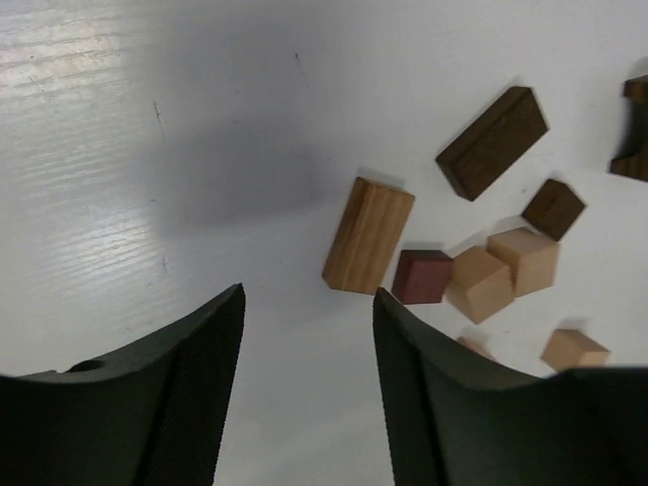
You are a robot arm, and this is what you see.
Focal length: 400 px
To be horizontally centred in the photo, the tan cube at 530,253 would need to move left.
Moving the tan cube at 530,253 over to the small reddish-dark cube at 423,272 requires a horizontal shift in the frame to the left.
